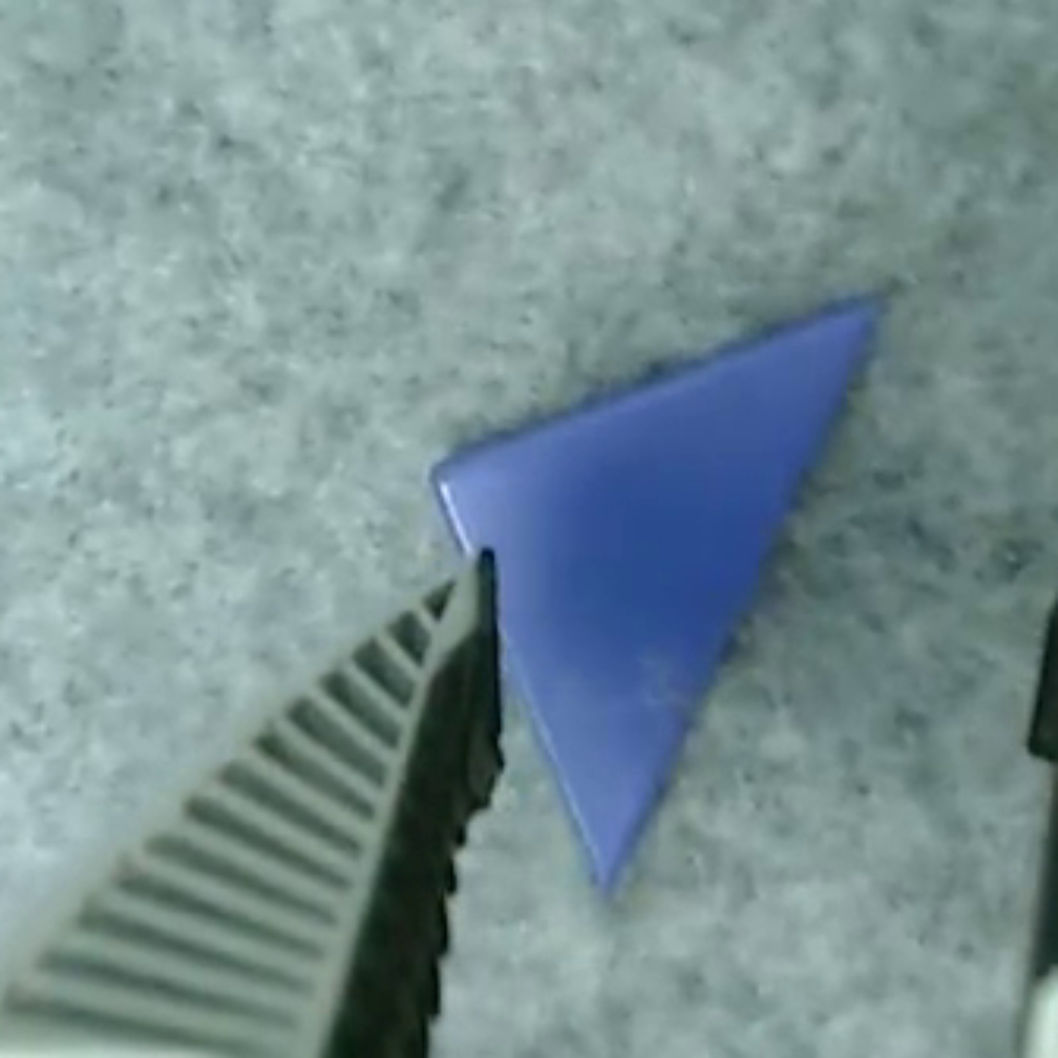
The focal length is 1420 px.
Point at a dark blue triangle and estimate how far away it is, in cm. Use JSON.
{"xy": [659, 489], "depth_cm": 14.4}
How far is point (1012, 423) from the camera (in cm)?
15.3
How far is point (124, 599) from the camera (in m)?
0.15
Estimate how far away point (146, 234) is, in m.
0.15
